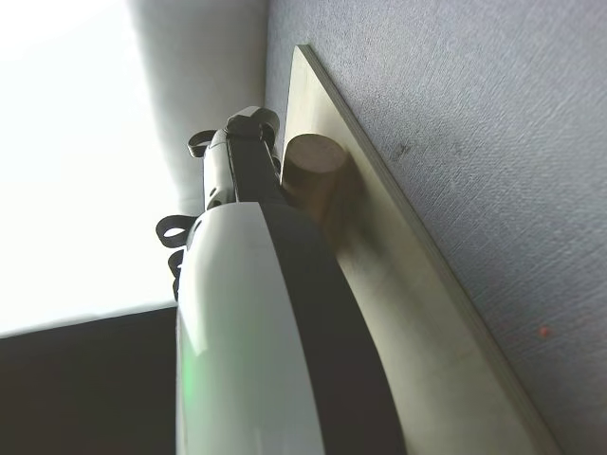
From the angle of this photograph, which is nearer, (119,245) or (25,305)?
(119,245)

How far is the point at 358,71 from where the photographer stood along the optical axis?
0.13 metres

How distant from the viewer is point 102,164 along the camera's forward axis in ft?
0.99

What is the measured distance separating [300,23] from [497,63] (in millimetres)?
148

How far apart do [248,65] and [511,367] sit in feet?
0.94

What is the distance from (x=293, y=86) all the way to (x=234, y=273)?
6.50 inches

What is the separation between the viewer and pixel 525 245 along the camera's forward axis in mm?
74

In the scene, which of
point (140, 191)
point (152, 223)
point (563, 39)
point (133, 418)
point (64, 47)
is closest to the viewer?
point (563, 39)

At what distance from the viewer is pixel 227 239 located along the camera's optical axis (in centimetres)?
7.1

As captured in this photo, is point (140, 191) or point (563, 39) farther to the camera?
point (140, 191)

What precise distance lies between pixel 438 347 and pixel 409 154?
7.0 centimetres

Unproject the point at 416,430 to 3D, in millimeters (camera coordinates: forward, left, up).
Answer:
(125, -43, -76)

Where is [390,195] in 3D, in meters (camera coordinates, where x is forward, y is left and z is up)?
(0.115, -0.029, 0.022)

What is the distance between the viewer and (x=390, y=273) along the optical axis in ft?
0.41

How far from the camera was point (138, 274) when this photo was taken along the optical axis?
44.8cm

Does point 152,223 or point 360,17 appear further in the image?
point 152,223

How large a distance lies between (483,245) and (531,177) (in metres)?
0.02

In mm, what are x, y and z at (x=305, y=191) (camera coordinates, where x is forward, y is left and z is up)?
(127, 4, 26)

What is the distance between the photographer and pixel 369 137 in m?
0.13

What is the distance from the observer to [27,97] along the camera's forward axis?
0.24 m

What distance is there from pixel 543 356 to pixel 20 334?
0.71 metres

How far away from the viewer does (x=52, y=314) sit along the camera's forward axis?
0.48 m

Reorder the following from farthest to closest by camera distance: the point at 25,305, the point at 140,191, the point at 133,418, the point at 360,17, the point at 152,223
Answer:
1. the point at 133,418
2. the point at 25,305
3. the point at 152,223
4. the point at 140,191
5. the point at 360,17
